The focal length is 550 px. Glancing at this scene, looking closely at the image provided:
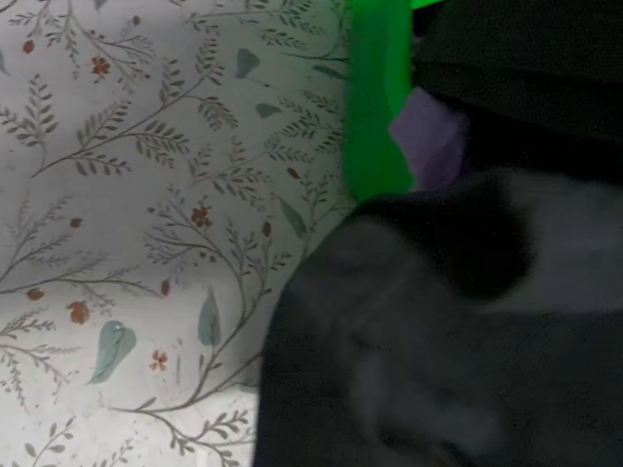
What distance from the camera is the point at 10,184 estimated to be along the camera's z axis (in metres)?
0.267

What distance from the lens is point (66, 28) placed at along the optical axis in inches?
12.62

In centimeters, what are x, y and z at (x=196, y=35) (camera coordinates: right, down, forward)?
(-8.3, -13.6, 38.7)

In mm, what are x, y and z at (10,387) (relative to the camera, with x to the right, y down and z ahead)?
(-141, 70, 240)

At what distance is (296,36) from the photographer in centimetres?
44.9

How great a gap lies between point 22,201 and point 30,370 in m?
0.084

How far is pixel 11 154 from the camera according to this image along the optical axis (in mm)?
273

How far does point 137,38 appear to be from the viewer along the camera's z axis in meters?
0.353

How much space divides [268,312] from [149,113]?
0.455 feet

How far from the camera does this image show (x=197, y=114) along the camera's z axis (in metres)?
0.363

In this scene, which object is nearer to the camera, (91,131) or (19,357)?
(19,357)

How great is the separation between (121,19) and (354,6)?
218mm

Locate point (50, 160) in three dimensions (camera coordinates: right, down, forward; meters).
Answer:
(-0.148, -0.038, 0.287)

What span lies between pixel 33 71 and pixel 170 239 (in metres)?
0.128

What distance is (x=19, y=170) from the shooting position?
0.273m

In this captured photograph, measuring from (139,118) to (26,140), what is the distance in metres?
0.077

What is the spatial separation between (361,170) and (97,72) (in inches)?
7.49

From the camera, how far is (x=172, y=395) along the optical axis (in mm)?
289

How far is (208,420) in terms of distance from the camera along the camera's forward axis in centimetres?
29.8
